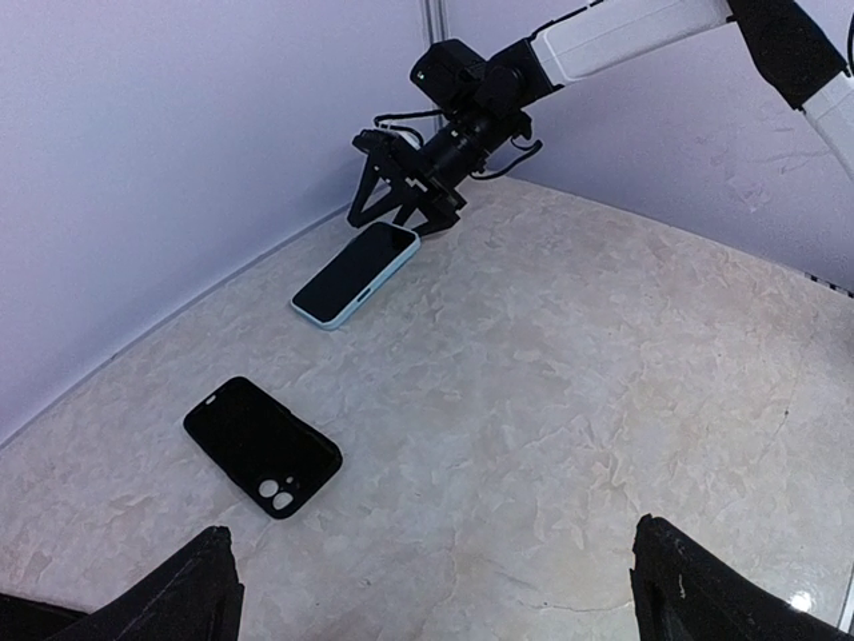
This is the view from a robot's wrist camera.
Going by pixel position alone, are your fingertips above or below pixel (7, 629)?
The fingertips appear above pixel (7, 629) in the shot.

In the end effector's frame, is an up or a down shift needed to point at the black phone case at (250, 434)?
Shift down.

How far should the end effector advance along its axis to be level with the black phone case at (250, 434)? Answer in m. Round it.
Still 0.23 m.

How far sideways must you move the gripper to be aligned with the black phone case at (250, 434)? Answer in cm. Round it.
Should be 15 cm to the left.

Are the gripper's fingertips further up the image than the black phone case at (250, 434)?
No.

